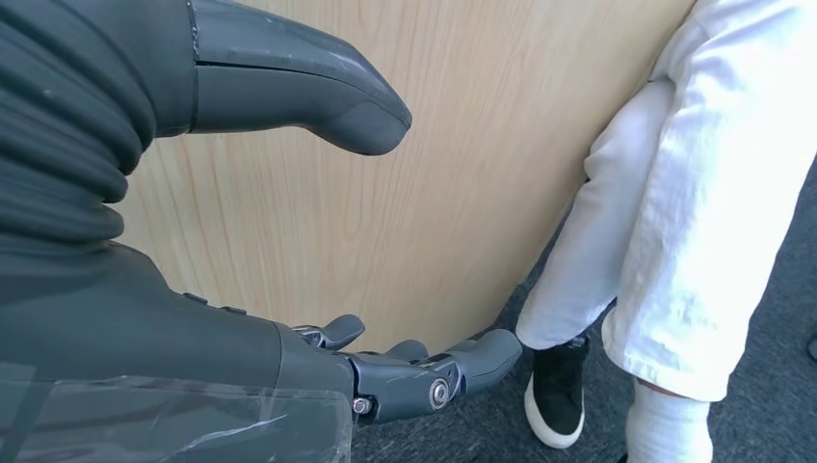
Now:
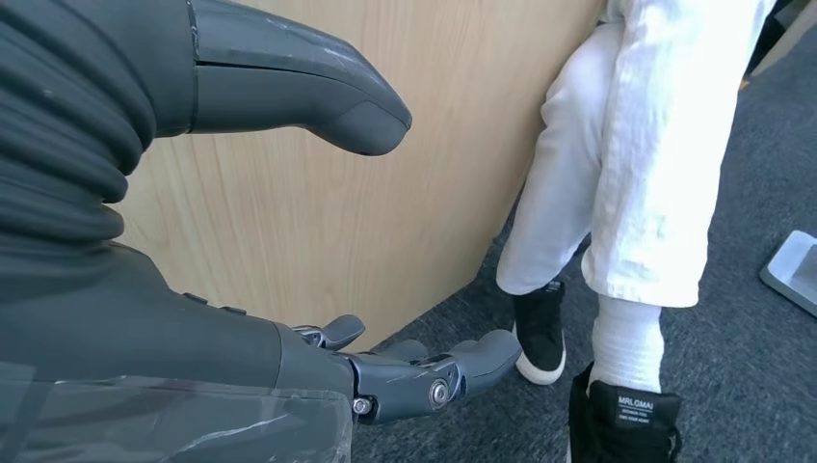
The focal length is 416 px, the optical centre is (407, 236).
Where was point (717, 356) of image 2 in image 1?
[755, 437]
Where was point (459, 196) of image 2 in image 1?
[484, 245]
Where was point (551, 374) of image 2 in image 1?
[567, 438]
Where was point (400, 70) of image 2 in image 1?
[431, 124]
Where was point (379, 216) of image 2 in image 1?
[396, 265]
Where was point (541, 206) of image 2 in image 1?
[572, 263]
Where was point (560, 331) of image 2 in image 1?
[580, 390]
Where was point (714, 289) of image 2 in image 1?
[756, 360]
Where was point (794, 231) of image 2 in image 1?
out of view
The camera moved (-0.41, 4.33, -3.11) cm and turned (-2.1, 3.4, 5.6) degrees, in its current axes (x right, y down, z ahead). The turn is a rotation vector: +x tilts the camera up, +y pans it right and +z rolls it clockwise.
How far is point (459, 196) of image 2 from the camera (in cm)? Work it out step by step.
Same point in image 1: (484, 245)
Lens distortion: small
Corrected for the turn = (484, 245) rotated by (2.1, -3.4, -5.6) degrees = (459, 223)
Disparity in y = 223 − 196 = 27 px
Pixels from centre = 223 − 236 = -13 px
Depth = (focal length × move down − pixels from centre × move ahead) / disparity = (416 × 4.33 − (-13) × (-3.11)) / 27 = (1801.28 − 40.43) / 27 = 1760.85 / 27 = 65.2 cm
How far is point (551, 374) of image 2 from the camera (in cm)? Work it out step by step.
Same point in image 1: (567, 438)
Lens distortion: small
Corrected for the turn = (567, 438) rotated by (2.1, -3.4, -5.6) degrees = (554, 401)
Disparity in y = 401 − 374 = 27 px
Pixels from centre = 401 − 236 = 165 px
Depth = (focal length × move down − pixels from centre × move ahead) / disparity = (416 × 4.33 − 165 × (-3.11)) / 27 = (1801.28 − (-513.15)) / 27 = 2314.43 / 27 = 85.7 cm
